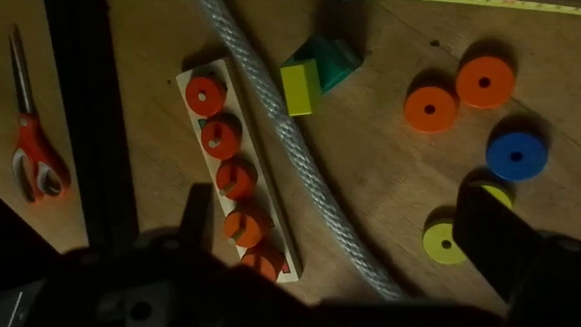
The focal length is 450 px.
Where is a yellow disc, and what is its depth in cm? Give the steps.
Pixel: (442, 249)
Edge pixels: (433, 223), (449, 264)
Size in the image = sqrt((449 - 433)**2 + (264 - 223)**2) = 44 px
Real size ~ 3.7 cm
Depth = focal length * real size / size in the image = 450 * 3.7 / 44 = 37.8 cm
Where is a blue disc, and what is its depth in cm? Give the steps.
Pixel: (516, 157)
Edge pixels: (516, 132), (516, 181)
Size in the image = 181 - 132 = 49 px
Real size ~ 3.4 cm
Depth = focal length * real size / size in the image = 450 * 3.4 / 49 = 31.2 cm
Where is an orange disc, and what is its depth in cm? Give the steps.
Pixel: (486, 78)
Edge pixels: (480, 107), (490, 57)
Size in the image = sqrt((490 - 480)**2 + (107 - 57)**2) = 51 px
Real size ~ 3.4 cm
Depth = focal length * real size / size in the image = 450 * 3.4 / 51 = 30.0 cm
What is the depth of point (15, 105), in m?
0.530
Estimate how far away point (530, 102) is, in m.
0.308
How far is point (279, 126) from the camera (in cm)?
37.7
